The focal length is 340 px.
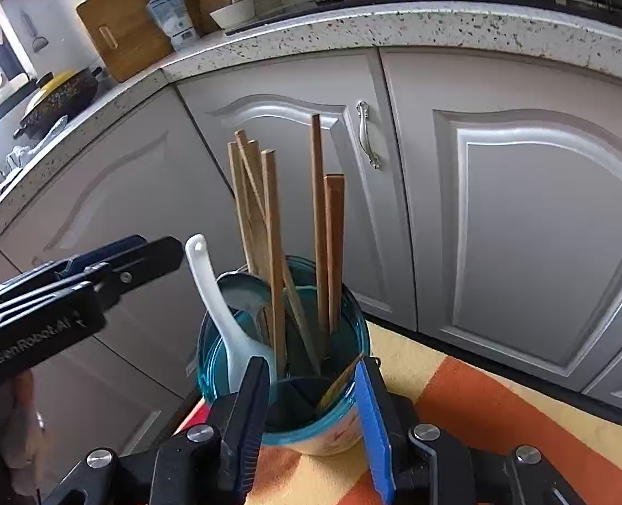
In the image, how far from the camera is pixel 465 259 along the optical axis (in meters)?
0.523

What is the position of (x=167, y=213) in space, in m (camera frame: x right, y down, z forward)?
(-0.309, -0.088, 0.692)

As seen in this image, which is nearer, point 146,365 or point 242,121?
point 242,121

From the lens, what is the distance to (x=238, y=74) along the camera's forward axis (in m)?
0.495

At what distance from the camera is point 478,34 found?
247mm

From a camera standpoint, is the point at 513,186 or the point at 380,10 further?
the point at 513,186

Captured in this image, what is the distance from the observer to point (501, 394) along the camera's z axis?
0.253 meters

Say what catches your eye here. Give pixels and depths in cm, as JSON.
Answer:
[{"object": "white spoon", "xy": [221, 316], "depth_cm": 22.1}, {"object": "cup", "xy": [284, 376], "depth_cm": 22.8}]

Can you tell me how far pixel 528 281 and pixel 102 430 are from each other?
38.00 inches

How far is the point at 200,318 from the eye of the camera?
843 mm

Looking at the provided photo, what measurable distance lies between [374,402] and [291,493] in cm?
22.8

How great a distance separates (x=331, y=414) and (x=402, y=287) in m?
0.550

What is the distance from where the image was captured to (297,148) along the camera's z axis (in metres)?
0.565

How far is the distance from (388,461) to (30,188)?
616 millimetres

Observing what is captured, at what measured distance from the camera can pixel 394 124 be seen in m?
0.426

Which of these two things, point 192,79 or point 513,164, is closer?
point 513,164

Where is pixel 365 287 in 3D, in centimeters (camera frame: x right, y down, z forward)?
(12.8, 8.1, 79.2)

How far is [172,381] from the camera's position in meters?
0.803
